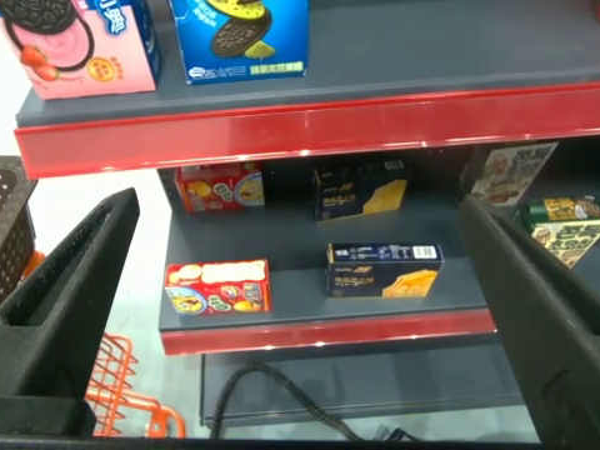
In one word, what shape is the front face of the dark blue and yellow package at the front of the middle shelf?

Rectangular

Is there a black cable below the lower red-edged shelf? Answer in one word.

Yes

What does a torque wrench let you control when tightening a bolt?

It lets you control how much turning force is applied to the bolt.

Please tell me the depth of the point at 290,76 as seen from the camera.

32.6 cm.

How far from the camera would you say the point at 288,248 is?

77.8 cm.

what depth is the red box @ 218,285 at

64.4 cm.

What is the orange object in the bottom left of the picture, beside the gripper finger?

An orange wire basket or rack

